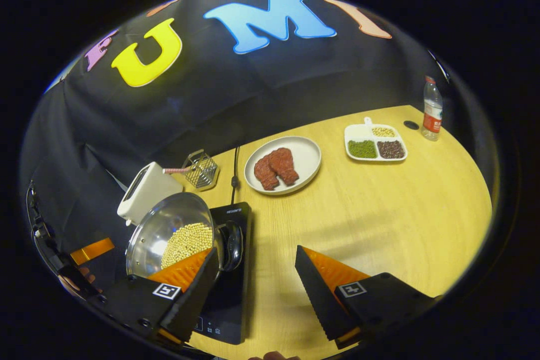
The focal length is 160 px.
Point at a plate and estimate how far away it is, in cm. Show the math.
Location: (305, 149)
Opposite edges: (245, 179), (320, 152)
Span in pixels = sqrt((320 - 245)^2 + (179 - 152)^2) = 80 px
Physical span: about 21.3 cm
Depth = focal length * physical span / span in pixels = 160 * 21.3 / 80 = 42.6 cm
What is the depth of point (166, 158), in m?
0.650
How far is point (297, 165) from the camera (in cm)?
40.4
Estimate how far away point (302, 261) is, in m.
0.120
